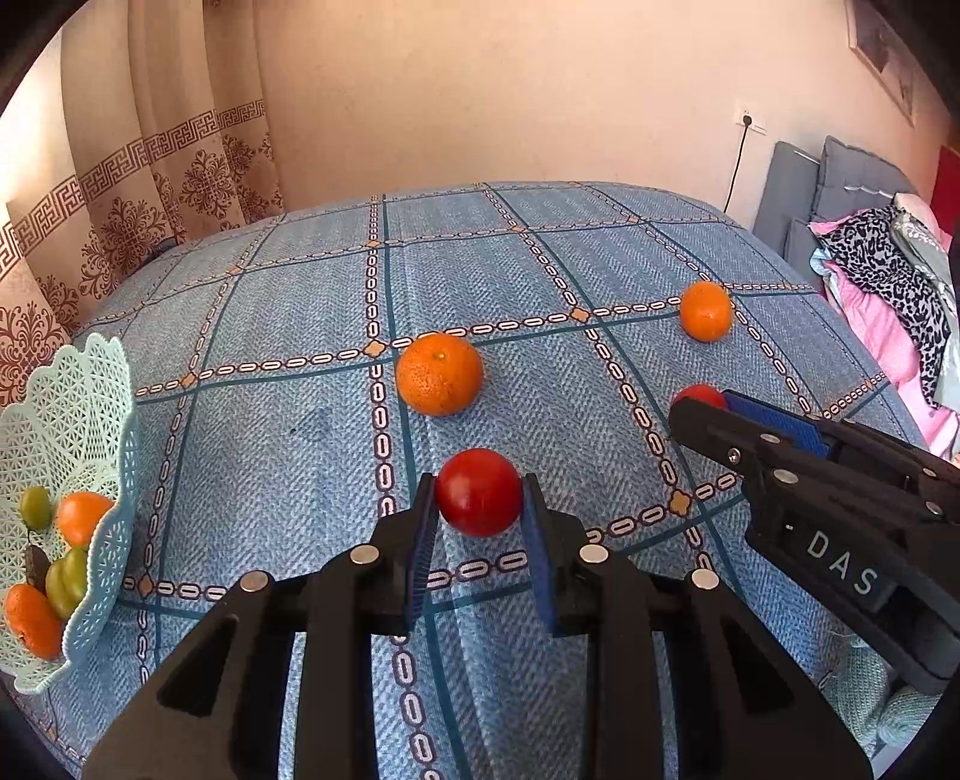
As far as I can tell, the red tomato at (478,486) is eleven centimetres from the camera.
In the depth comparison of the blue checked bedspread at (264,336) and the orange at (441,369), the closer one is the orange.
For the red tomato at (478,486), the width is three centimetres.
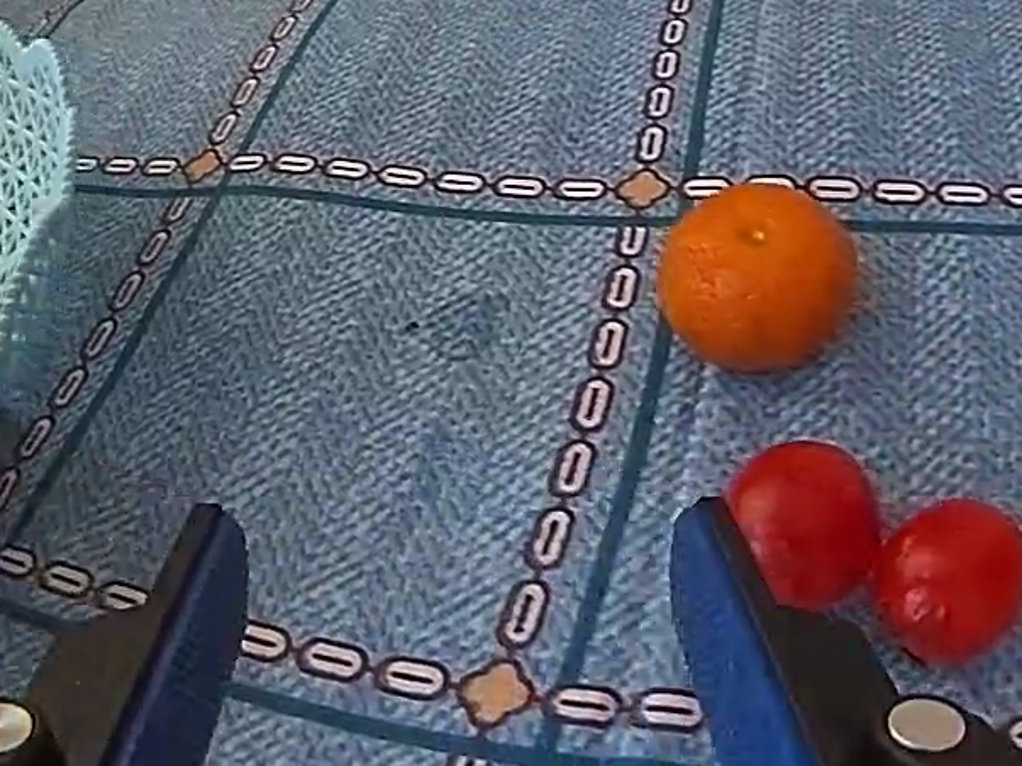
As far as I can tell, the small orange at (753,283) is nineteen centimetres from the camera.
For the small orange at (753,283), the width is four centimetres.
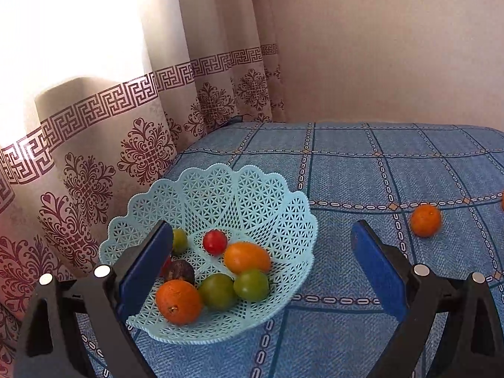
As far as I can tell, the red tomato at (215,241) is twenty-three centimetres from the camera.
